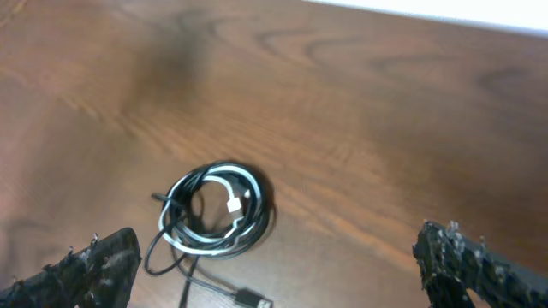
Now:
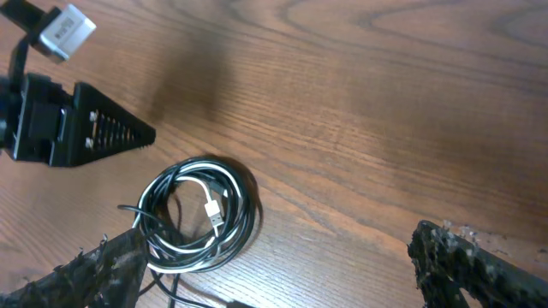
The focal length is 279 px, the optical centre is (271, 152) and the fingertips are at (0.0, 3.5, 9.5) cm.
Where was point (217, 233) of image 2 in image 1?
[237, 226]
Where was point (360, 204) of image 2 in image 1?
[362, 213]
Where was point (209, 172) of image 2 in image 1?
[233, 175]
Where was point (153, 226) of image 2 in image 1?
[179, 215]
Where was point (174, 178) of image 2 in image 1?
[202, 176]
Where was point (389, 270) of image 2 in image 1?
[382, 272]
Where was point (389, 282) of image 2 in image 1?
[381, 283]
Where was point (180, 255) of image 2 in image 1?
[200, 242]
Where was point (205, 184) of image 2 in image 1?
[228, 184]
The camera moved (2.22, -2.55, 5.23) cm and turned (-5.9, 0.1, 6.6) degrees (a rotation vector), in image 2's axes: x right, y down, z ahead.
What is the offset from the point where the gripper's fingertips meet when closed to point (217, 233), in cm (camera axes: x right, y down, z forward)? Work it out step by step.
In image 1: (237, 226)
Lens distortion: small
Without the rotation = (237, 226) rotated by (5.9, -0.1, -6.6) degrees = (244, 199)
Shift in y = 199 − 233 = -34 px
Pixels from centre = 199 − 152 = 47 px
Depth = (focal length × move down − pixels from centre × move ahead) / shift = (279 × (-2.55) − 47 × 5.23) / (-34) = (-711.45 − 245.81) / (-34) = -957.26 / (-34) = 28.2 cm
Right of the camera = (x − centre x) × depth / focal length = (217 − 271) × 28.2 / 279 = -5.5 cm
Down from the camera = (y − centre y) × depth / focal length = (233 − 152) × 28.2 / 279 = 8.2 cm
From the fingertips = (right, down, depth) − fingertips = (-5.5, 8.2, 28.2) − (0.0, 3.5, 9.5) = (-5.5, 4.7, 18.7) cm
Would closing now pinch that exact spot? no
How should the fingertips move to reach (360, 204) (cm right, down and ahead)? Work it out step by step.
In image 1: (362, 213)
Lens distortion: small
Without the rotation = (362, 213) rotated by (5.9, -0.1, -6.6) degrees = (365, 173)
Shift in y = 173 − 204 = -31 px
Pixels from centre = 173 − 152 = 21 px
Depth = (focal length × move down − pixels from centre × move ahead) / shift = (279 × (-2.55) − 21 × 5.23) / (-31) = (-711.45 − 109.83) / (-31) = -821.28 / (-31) = 26.5 cm
Right of the camera = (x − centre x) × depth / focal length = (360 − 271) × 26.5 / 279 = 8.5 cm
Down from the camera = (y − centre y) × depth / focal length = (204 − 152) × 26.5 / 279 = 4.9 cm
From the fingertips = (right, down, depth) − fingertips = (8.5, 4.9, 26.5) − (0.0, 3.5, 9.5) = (8.5, 1.4, 17.0) cm
Would closing now pinch that exact spot? no
